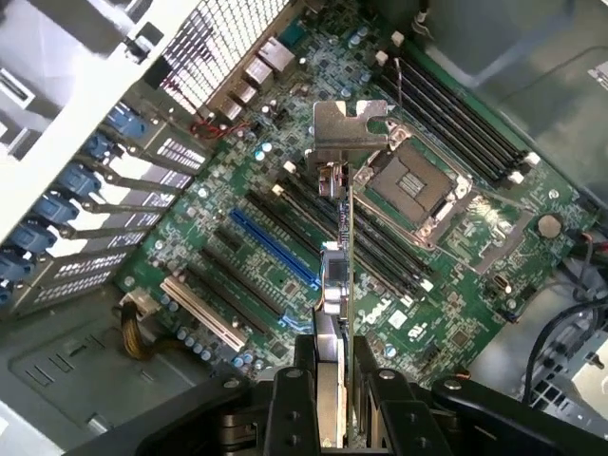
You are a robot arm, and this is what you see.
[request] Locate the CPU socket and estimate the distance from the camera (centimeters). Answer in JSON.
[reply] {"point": [418, 181], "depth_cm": 31.5}
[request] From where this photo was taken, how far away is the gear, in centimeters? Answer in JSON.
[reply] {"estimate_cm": null}
